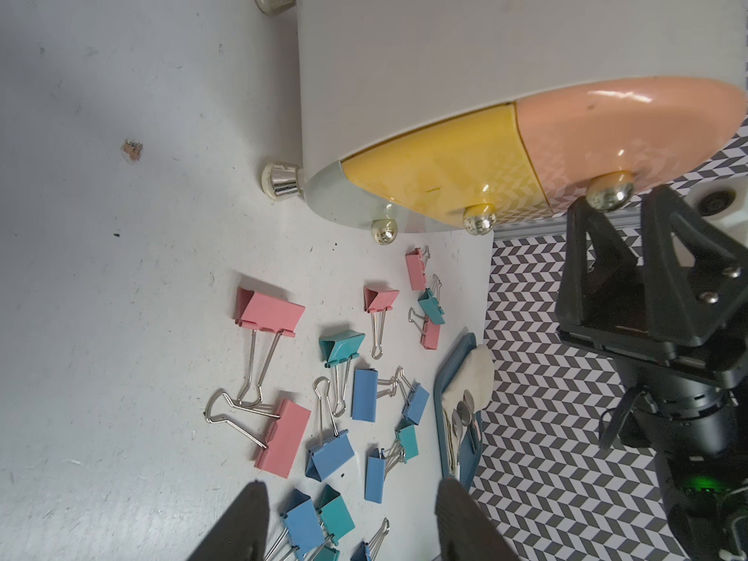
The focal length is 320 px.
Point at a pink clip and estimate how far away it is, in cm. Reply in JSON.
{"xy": [286, 430], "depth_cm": 25.7}
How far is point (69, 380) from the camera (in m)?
0.16
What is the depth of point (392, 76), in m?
0.14
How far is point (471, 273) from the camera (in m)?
0.73
